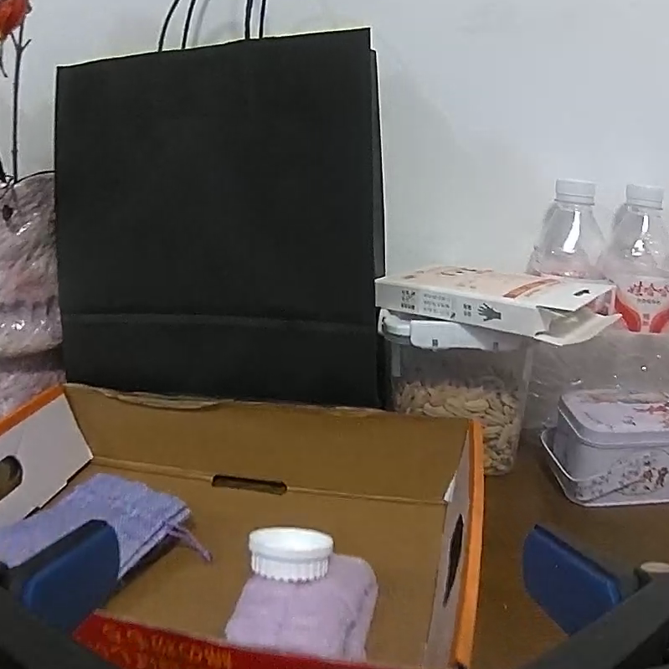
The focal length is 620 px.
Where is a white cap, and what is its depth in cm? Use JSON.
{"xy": [291, 553], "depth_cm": 28.3}
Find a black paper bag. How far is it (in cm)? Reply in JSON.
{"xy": [222, 229], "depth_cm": 42.5}
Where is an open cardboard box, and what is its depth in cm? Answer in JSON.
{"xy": [322, 460], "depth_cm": 44.0}
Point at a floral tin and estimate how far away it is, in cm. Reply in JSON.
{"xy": [624, 455], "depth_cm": 40.4}
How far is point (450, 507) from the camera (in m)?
0.402
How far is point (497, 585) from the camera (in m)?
0.349
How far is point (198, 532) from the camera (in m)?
0.406
